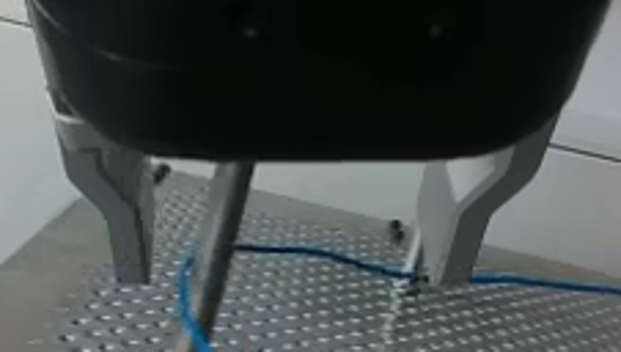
depth of point (23, 89) ... 119.1 cm
point (581, 180) or point (267, 240) farther away ... point (581, 180)
point (336, 254) depth from viewpoint ... 62.4 cm
measured depth of point (452, 309) ... 58.1 cm
depth at point (572, 116) ... 132.0 cm
